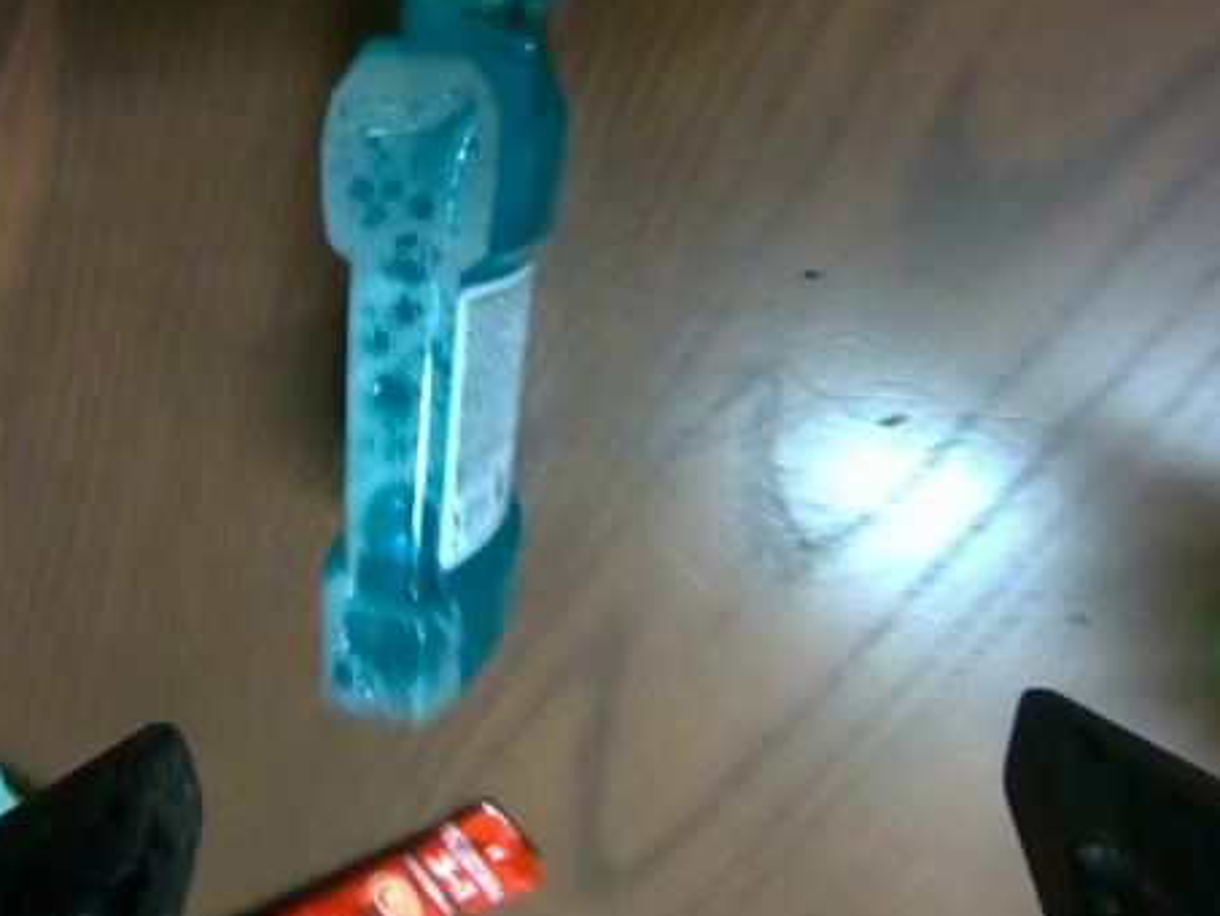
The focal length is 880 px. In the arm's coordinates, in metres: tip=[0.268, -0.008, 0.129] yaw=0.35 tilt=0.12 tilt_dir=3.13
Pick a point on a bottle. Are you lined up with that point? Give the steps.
Bottle: at (443, 149)
Going straight down, the gripper lands at: (647, 401)
Offset right in the image ≈ -0.031 m
Offset up in the image ≈ 0.062 m
Image right, in the arm's axes = (cos(yaw), sin(yaw)) = (cos(0.35), sin(0.35)) = (0.939, 0.343)
Image up, in the arm's axes = (-sin(yaw), cos(yaw)) = (-0.343, 0.939)
Move = offset right · image right + offset up · image up = -0.031 · (0.939, 0.343) + 0.062 · (-0.343, 0.939) = (-0.050, 0.048) m
Goal = tip + move = (0.268, -0.008) + (-0.050, 0.048) = (0.218, 0.040) m
Distance to move = √((-0.050)² + 0.048²) = 0.069 m
Lined up (within 0.02 m)? 0.069 ≥ 0.02, so no
